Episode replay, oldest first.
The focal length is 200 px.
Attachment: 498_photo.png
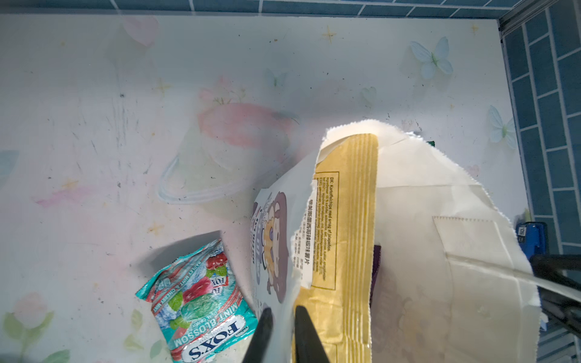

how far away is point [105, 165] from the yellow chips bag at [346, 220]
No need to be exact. Approximately 15 inches
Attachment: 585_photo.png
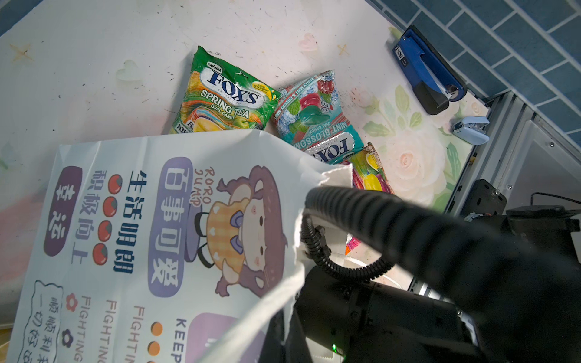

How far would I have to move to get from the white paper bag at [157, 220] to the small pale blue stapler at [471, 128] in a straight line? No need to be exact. Approximately 21 inches
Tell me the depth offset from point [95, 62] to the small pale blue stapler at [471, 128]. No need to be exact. Approximately 4 inches
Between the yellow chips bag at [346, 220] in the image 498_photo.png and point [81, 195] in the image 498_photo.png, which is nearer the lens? The yellow chips bag at [346, 220] in the image 498_photo.png
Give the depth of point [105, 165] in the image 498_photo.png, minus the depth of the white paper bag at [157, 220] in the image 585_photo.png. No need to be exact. 7 inches
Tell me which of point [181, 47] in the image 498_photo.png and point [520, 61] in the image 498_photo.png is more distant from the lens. Point [520, 61] in the image 498_photo.png
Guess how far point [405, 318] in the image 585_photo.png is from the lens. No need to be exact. Approximately 5 inches
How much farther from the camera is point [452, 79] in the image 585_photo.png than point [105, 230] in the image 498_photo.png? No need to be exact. 2 inches
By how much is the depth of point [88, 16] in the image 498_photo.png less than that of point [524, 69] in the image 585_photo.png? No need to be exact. 3 inches
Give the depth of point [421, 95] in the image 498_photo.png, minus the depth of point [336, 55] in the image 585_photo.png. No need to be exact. 3 inches
